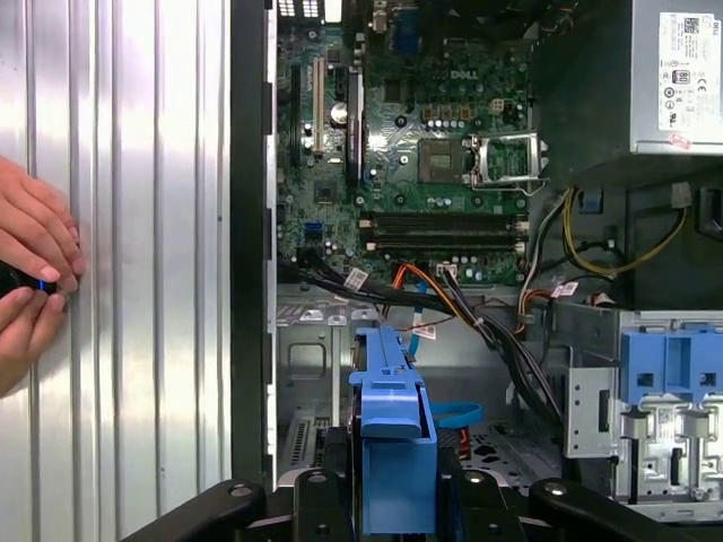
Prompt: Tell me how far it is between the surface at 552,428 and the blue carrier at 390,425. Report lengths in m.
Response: About 0.254 meters

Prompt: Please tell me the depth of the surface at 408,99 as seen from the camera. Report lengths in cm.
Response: About 42.1 centimeters

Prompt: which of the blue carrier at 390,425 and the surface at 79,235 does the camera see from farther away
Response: The surface at 79,235

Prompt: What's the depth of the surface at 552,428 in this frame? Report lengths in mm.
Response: About 328 millimeters

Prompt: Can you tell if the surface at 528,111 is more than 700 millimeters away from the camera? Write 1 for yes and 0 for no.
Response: 0

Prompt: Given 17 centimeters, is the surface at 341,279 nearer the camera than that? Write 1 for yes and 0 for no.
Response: 0

